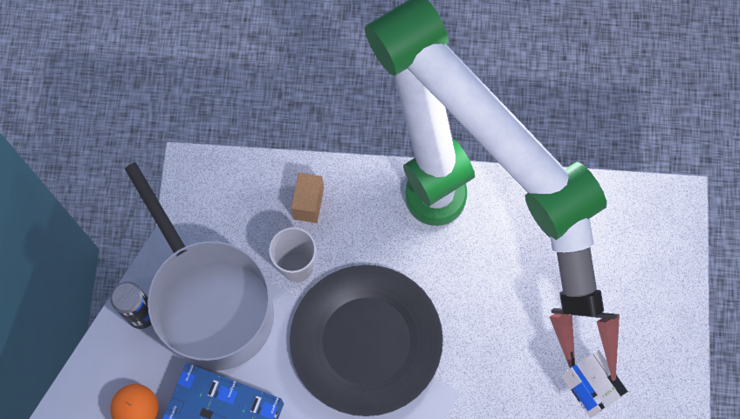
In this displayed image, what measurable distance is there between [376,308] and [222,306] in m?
0.267

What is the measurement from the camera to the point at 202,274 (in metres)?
2.113

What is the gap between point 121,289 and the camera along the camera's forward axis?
1.973 meters

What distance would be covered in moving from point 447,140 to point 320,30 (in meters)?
1.340

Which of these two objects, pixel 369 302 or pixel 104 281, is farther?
pixel 104 281

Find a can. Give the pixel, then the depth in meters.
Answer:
[131,304], 1.965 meters

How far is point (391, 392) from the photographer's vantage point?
6.695 ft

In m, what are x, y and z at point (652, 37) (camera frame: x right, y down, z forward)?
(0.738, -0.450, 3.170)

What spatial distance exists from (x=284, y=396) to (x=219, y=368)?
0.119 m

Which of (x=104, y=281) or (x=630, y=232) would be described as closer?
(x=630, y=232)

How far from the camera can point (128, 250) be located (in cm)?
301.6

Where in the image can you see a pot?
[206,296]

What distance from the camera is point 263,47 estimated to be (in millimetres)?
3175

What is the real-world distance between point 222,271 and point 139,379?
0.231 metres

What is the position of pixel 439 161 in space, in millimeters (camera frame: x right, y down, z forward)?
(111, -76, 1946)

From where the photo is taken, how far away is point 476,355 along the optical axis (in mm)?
2070

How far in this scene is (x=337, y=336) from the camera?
2.077m

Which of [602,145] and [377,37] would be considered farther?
[602,145]

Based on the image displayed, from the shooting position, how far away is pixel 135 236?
302.6cm
